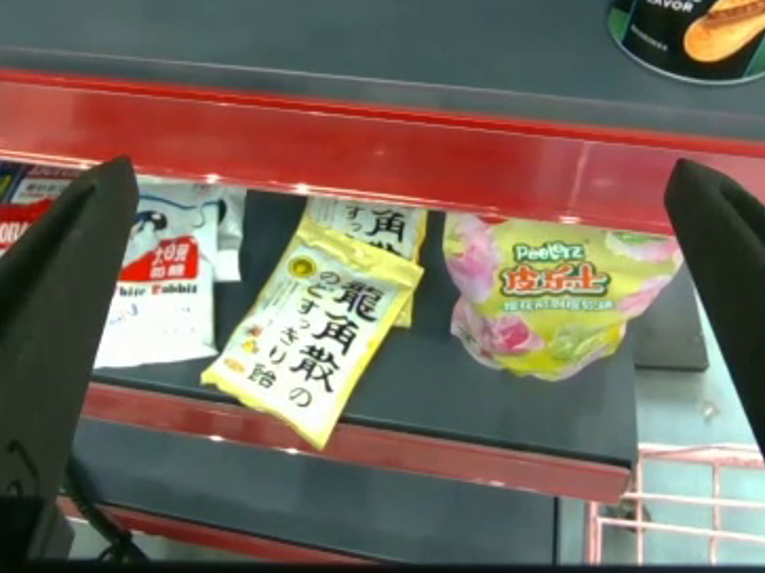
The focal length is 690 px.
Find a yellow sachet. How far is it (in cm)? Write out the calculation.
Position in the image: (315, 331)
Edges: (264, 409), (359, 243)
Apparent size = sqrt((359 - 264)^2 + (409 - 243)^2) = 191 px
Physical size ≈ 18.5 cm
Depth = focal length * physical size / apparent size = 690 * 18.5 / 191 = 66.8 cm
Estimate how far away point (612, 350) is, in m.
0.64
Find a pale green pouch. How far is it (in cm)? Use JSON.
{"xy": [548, 289], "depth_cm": 54.4}
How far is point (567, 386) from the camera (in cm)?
64.5
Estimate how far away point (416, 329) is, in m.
0.68
